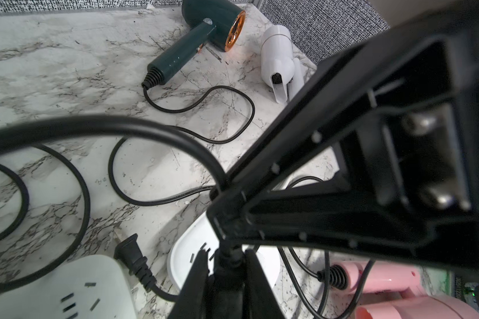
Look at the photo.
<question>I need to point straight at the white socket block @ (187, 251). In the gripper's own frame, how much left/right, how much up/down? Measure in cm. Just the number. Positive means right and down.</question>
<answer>(-3.0, 6.7)</answer>
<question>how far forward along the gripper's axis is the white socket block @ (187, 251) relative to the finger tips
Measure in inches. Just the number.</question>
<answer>2.1</answer>
